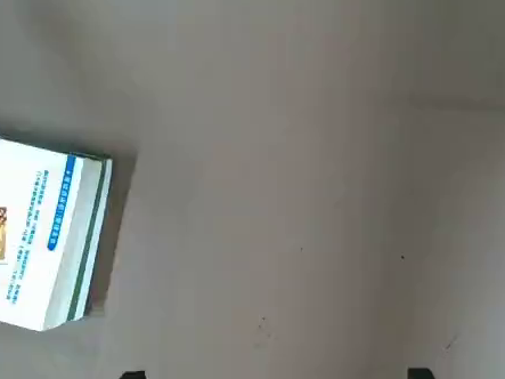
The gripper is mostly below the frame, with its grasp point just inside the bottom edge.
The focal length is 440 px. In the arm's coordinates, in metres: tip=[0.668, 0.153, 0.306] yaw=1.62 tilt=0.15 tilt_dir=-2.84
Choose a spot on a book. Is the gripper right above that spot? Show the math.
Book: pixel (22, 207)
Going straight down, the gripper lands at: (310, 279)
Offset right in the image ≈ -0.270 m
Offset up in the image ≈ 0.075 m
Image right, in the arm's axes = (cos(yaw), sin(yaw)) = (cos(1.62), sin(1.62)) = (-0.049, 0.999)
Image up, in the arm's axes = (-sin(yaw), cos(yaw)) = (-0.999, -0.049)
Move = offset right × image right + offset up × image up = -0.270 × (-0.049, 0.999) + 0.075 × (-0.999, -0.049) = (-0.062, -0.273) m
Goal = tip + move = (0.668, 0.153) + (-0.062, -0.273) = (0.606, -0.120) m
Distance to move = √((-0.062)² + (-0.273)²) = 0.280 m
Lined up (within 0.02 m)? 0.280 ≥ 0.02, so no
